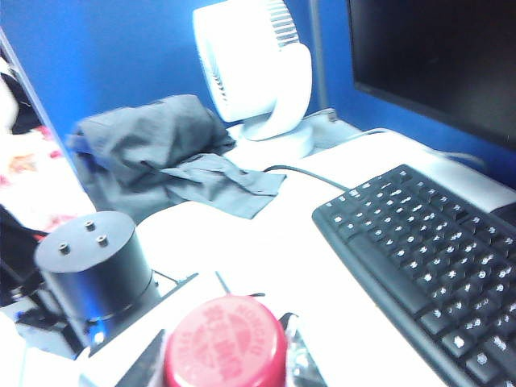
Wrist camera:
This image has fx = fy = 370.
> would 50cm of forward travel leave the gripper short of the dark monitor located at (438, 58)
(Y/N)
N
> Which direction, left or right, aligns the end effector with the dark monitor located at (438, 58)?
Right, that's it.
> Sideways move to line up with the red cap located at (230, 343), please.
Something like 0.1cm right.
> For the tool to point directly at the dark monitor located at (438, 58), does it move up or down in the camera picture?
It's up.
